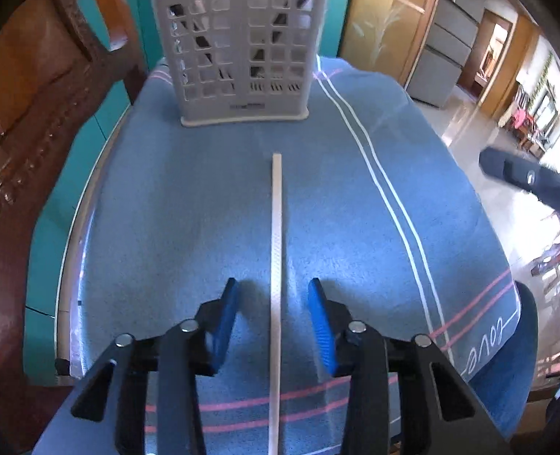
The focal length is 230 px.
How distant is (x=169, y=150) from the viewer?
177 mm

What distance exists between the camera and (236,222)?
0.146 meters

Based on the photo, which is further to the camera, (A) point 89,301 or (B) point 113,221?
(B) point 113,221

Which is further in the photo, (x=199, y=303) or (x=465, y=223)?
(x=465, y=223)

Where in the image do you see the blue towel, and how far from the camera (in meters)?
(173, 213), 0.144 meters

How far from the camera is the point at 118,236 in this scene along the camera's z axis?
0.123m

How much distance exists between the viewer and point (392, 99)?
23.6 centimetres

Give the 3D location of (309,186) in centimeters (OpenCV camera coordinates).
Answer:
(2.2, -3.0, 16.6)

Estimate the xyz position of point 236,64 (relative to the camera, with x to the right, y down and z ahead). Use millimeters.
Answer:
(-36, -139, 151)

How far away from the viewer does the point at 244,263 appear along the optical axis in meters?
0.132

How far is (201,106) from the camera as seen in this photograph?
0.604 feet

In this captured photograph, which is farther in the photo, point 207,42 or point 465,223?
point 465,223

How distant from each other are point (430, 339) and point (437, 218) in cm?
13.7

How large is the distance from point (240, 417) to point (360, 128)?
0.872 ft

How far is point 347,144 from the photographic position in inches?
7.77

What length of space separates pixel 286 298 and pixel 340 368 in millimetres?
63

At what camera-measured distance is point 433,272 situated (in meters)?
0.137

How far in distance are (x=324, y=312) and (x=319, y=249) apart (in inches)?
2.23
